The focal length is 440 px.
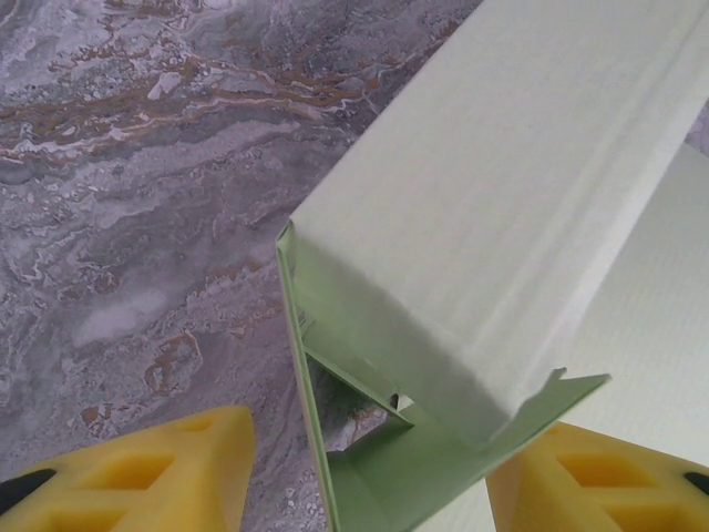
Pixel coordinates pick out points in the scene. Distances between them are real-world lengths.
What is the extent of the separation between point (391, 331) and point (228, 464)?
4.4 centimetres

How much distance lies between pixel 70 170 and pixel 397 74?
14.2cm

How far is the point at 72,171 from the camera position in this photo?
16.6 cm

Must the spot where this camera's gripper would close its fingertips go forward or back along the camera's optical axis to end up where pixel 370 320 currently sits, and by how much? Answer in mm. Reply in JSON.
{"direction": "back", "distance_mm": 31}

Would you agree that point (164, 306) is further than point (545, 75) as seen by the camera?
Yes

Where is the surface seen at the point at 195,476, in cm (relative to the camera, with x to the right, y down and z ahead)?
(-2.5, 3.2, 6.5)

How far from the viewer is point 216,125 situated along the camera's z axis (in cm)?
17.9

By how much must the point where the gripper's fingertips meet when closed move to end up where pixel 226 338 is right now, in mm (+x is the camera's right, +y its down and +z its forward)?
(-49, -9, 64)

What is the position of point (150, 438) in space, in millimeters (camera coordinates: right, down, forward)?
(-36, 29, 74)

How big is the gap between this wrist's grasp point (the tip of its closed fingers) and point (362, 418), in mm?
65

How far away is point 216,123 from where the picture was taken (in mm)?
179

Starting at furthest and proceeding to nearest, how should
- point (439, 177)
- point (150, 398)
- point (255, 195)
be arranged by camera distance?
point (255, 195) > point (150, 398) > point (439, 177)

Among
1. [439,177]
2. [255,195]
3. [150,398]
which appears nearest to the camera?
[439,177]

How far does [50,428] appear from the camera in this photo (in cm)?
14.1

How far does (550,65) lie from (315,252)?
4.8cm

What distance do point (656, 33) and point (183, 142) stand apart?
0.160 meters

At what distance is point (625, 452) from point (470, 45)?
71mm

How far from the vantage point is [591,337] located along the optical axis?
174 mm

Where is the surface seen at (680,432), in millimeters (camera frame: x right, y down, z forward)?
(125, 65, 168)

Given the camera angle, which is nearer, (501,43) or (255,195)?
(501,43)

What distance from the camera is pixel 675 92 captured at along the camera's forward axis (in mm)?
66

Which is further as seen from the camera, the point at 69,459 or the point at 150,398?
the point at 150,398

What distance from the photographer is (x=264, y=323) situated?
0.160 metres

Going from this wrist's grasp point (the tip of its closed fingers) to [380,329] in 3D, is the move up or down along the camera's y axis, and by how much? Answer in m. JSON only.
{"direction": "up", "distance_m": 0.026}

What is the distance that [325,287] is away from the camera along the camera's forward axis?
0.215 ft

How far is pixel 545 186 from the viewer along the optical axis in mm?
61

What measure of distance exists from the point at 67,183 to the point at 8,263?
0.035 meters
